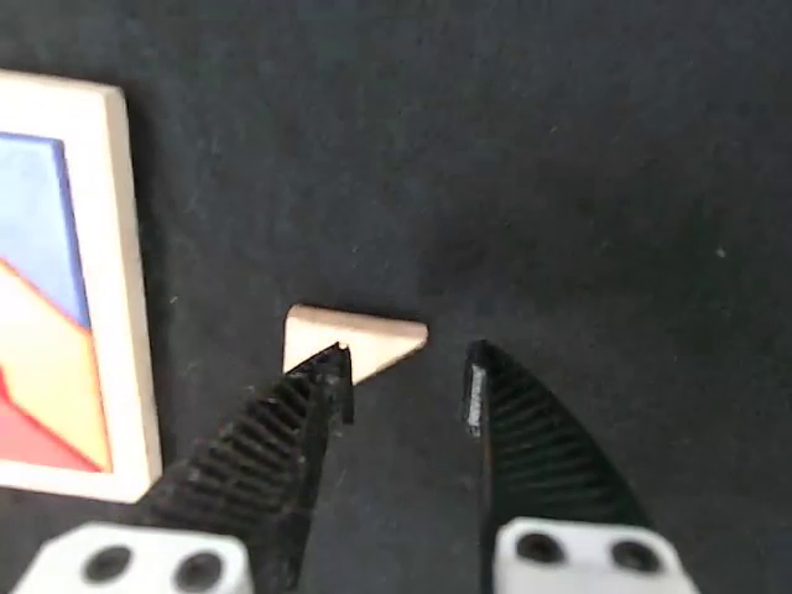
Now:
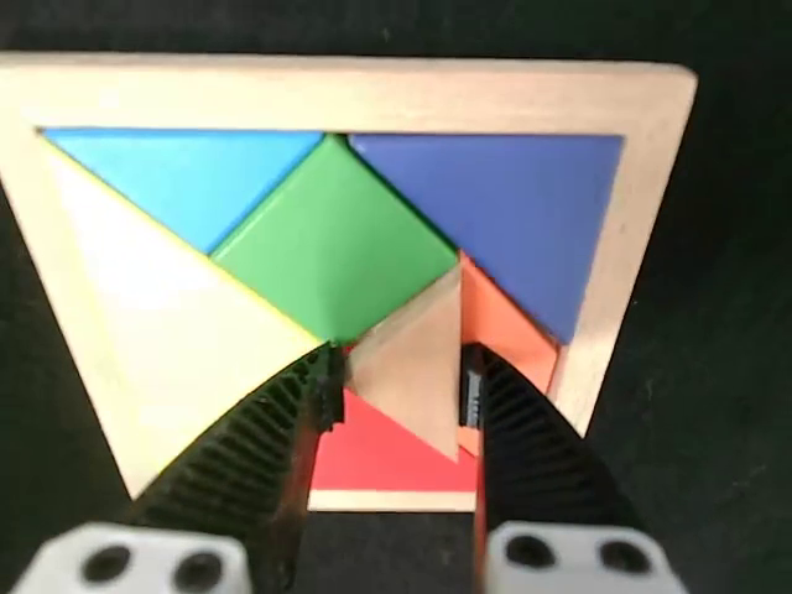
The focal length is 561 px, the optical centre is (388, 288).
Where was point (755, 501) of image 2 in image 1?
[359, 527]
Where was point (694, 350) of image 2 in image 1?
[243, 354]
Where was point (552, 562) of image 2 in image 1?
on the gripper
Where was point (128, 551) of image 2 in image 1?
on the gripper
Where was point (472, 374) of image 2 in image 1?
on the gripper
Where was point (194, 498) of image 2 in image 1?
on the gripper
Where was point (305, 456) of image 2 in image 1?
on the gripper
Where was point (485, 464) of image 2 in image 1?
on the gripper
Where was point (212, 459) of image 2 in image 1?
on the gripper
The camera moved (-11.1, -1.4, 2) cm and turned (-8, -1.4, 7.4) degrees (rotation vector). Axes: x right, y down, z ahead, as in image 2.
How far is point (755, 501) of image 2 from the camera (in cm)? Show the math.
In image 1: (359, 527)
Lens distortion: small
Corrected for the turn = (359, 527) rotated by (8, 1.4, -7.4) degrees = (398, 440)
Disparity in x = 398 - 755 = -357 px
Pixels from centre = 398 - 388 = 10 px
Depth = (focal length * move right - pixels from centre * move ahead) / disparity = (561 * (-11.1) - 10 * 2) / (-357) = (-6227.1 - 20) / (-357) = -6247.1 / (-357) = 17.5 cm
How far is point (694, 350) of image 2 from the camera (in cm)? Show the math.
In image 1: (243, 354)
Lens distortion: small
Corrected for the turn = (243, 354) rotated by (8, 1.4, -7.4) degrees = (263, 292)
Disparity in x = 263 - 694 = -431 px
Pixels from centre = 263 - 388 = -125 px
Depth = (focal length * move right - pixels from centre * move ahead) / disparity = (561 * (-11.1) - (-125) * 2) / (-431) = (-6227.1 - (-250)) / (-431) = -5977.1 / (-431) = 13.9 cm
